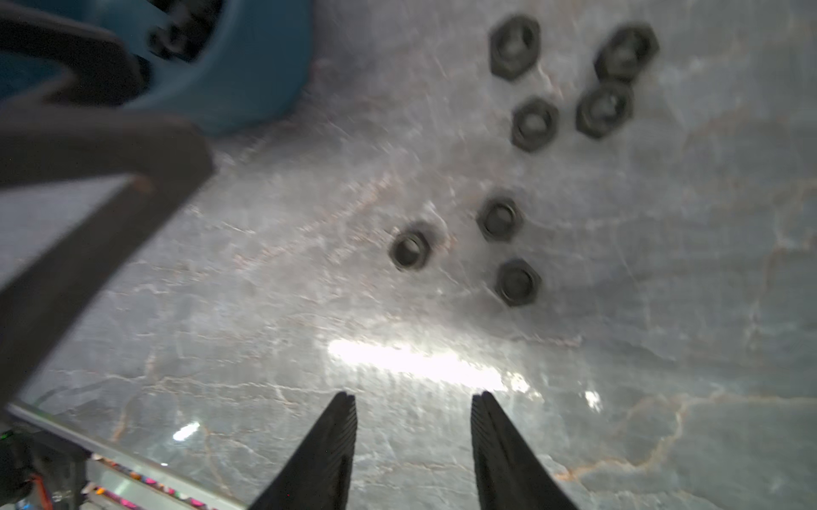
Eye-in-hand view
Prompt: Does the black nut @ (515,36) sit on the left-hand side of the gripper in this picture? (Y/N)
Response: N

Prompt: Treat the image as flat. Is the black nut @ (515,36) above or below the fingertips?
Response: above

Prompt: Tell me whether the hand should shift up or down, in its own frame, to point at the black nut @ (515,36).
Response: up

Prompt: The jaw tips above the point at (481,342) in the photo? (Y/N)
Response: N

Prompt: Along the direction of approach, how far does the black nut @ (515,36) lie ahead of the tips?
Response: 4.4 in

